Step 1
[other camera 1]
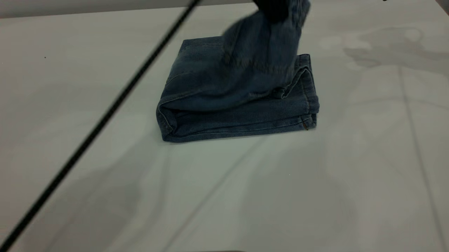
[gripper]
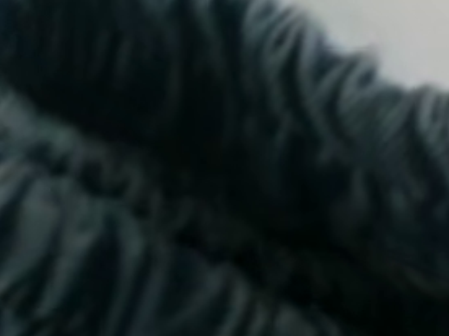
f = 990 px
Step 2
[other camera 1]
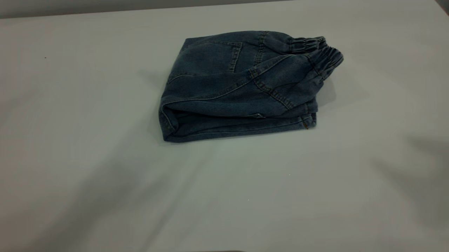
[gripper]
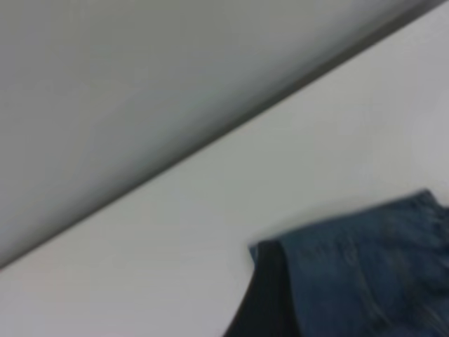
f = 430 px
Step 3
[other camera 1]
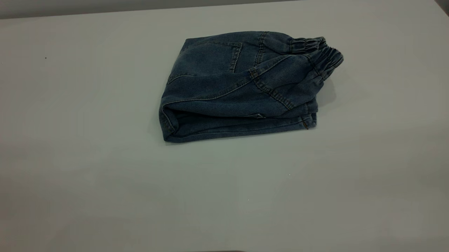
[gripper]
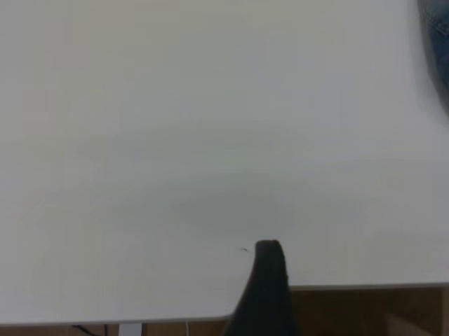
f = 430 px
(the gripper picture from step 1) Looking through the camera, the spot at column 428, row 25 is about 32.2 centimetres away.
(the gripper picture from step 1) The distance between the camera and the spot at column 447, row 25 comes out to 32.4 centimetres.
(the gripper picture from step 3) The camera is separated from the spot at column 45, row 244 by 39.4 centimetres.
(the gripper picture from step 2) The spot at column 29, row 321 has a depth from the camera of 53.8 centimetres.
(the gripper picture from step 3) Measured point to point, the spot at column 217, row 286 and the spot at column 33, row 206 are 19.0 centimetres apart.
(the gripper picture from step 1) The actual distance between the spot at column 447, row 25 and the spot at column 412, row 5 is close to 1.3 centimetres.
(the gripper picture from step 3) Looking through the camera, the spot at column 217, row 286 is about 38.0 centimetres away.
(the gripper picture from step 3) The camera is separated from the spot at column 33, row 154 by 43.7 centimetres.
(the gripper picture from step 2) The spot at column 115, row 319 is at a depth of 50.5 centimetres.
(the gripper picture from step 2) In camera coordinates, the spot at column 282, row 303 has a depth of 9.2 centimetres.
